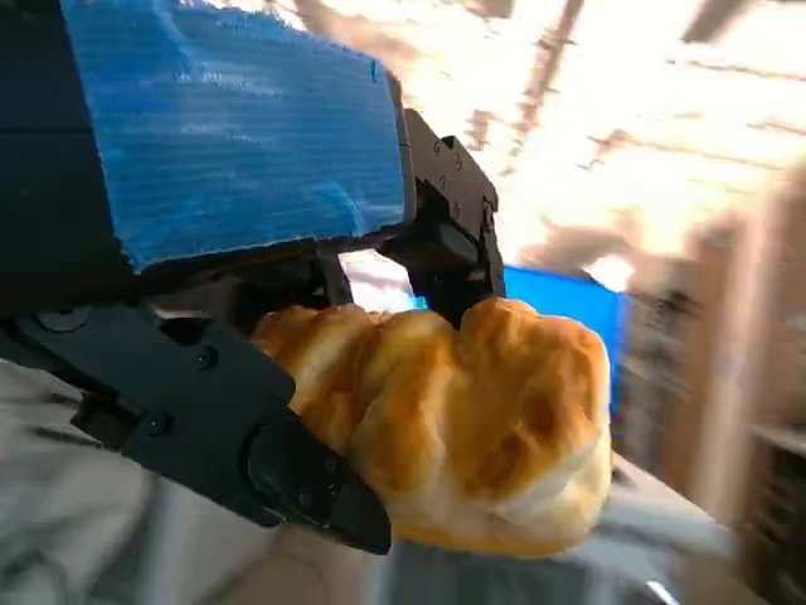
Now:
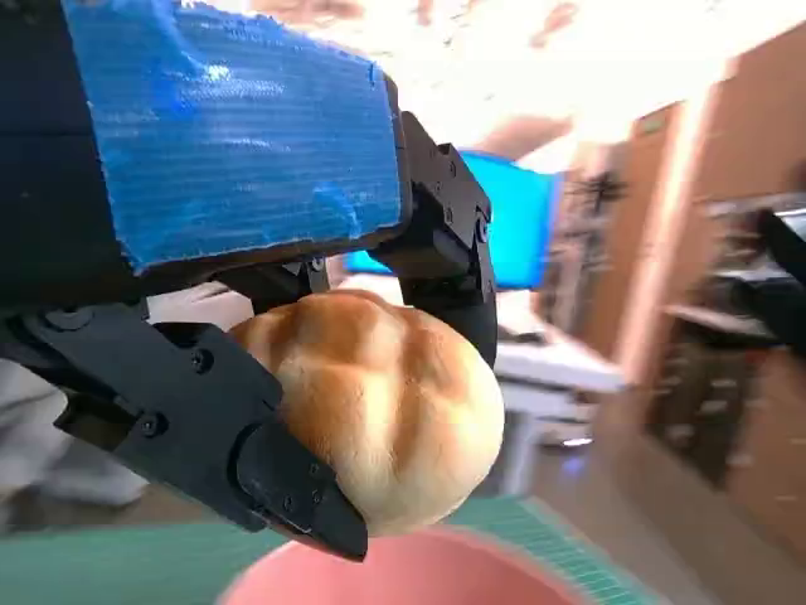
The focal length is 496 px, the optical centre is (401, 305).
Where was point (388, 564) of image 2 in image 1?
out of view
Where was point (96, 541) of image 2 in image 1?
out of view
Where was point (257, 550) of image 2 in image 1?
out of view
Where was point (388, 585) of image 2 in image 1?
out of view
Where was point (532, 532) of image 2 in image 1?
out of view
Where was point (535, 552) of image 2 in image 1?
out of view
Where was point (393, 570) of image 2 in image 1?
out of view
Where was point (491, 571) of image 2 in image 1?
out of view
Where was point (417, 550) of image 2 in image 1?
out of view
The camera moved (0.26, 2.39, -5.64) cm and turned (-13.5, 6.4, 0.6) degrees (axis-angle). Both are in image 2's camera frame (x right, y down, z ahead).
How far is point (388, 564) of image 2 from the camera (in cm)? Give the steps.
In image 1: out of view, so can't triangulate
Depth by eye ≈ 28.9 cm
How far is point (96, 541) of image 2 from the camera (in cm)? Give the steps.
In image 1: out of view, so can't triangulate
Depth by eye ≈ 36.6 cm
